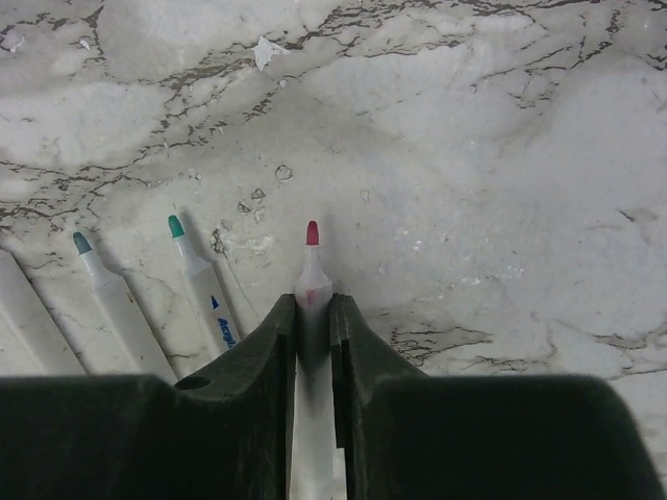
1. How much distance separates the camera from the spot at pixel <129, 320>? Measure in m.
0.154 meters
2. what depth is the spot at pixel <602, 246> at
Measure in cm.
14.6 centimeters
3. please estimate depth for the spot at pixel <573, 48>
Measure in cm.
12.3 centimeters
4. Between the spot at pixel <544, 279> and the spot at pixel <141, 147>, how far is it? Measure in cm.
15.1 centimeters
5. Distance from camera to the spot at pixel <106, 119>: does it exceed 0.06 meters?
Yes
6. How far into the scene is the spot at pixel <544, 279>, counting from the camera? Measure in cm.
15.1 centimeters
